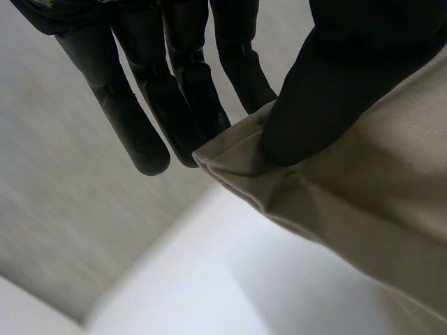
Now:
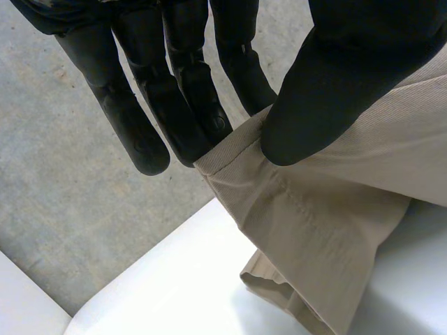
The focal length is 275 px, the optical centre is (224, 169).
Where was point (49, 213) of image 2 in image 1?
[41, 225]
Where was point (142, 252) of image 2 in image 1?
[139, 253]
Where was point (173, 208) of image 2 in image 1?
[167, 208]
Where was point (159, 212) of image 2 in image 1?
[153, 213]
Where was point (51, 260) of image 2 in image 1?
[48, 271]
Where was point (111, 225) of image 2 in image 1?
[106, 231]
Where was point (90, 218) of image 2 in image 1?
[84, 226]
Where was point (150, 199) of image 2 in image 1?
[143, 201]
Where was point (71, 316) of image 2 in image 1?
[79, 320]
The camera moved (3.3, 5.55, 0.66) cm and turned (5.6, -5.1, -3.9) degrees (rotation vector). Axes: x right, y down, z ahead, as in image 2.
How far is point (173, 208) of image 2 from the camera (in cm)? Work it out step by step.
Same point in image 1: (167, 208)
Lens distortion: small
With the camera's turn undone = (167, 208) rotated by (-5.6, 5.1, 3.9) degrees = (188, 232)
Disparity in y = 232 - 208 = 24 px
Pixels from centre = 232 - 169 = 63 px
Depth = (focal length * move down - pixels from centre * move ahead) / disparity = (275 * 5.55 - 63 * 0.66) / 24 = (1526.25 - 41.58) / 24 = 1484.67 / 24 = 61.9 cm
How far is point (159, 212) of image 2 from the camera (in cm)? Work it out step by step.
Same point in image 1: (153, 213)
Lens distortion: small
With the camera's turn undone = (153, 213) rotated by (-5.6, 5.1, 3.9) degrees = (174, 236)
Disparity in y = 236 - 212 = 24 px
Pixels from centre = 236 - 169 = 67 px
Depth = (focal length * move down - pixels from centre * move ahead) / disparity = (275 * 5.55 - 67 * 0.66) / 24 = (1526.25 - 44.22) / 24 = 1482.03 / 24 = 61.8 cm
